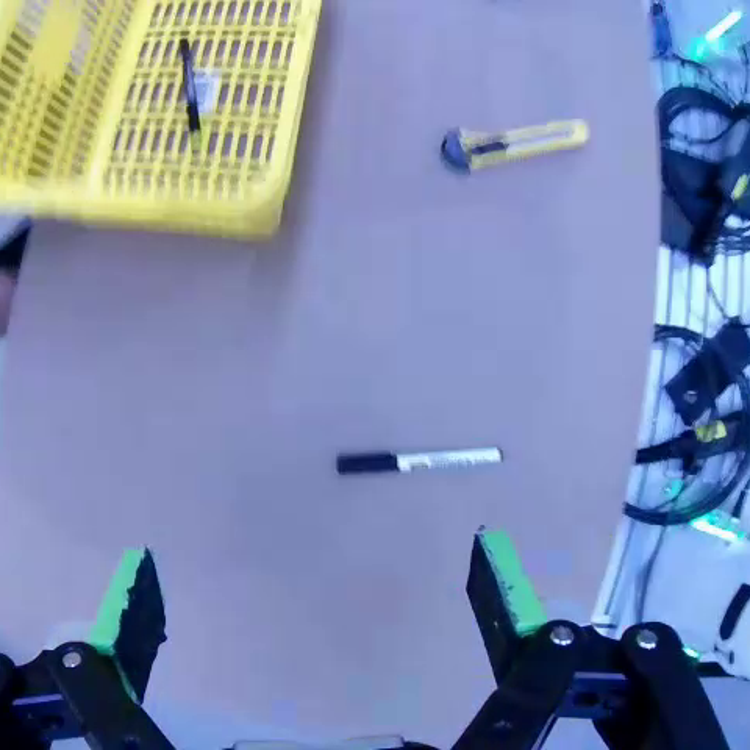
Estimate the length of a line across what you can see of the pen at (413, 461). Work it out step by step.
Real size ≈ 13.8 cm
Opposite edges: (336, 464), (500, 458)
Size in pixels = √((500 − 336)² + (464 − 458)²) = 164 px
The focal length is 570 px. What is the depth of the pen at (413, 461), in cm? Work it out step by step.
Distance = focal length × real size / size in pixels = 570 × 13.8 / 164 = 48.0 cm
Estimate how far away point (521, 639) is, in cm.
9.7
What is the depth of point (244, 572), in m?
0.47
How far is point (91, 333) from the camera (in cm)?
49.3
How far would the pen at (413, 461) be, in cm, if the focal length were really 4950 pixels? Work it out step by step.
Distance = focal length × real size / size in pixels = 4950 × 13.8 / 164 = 416.5 cm
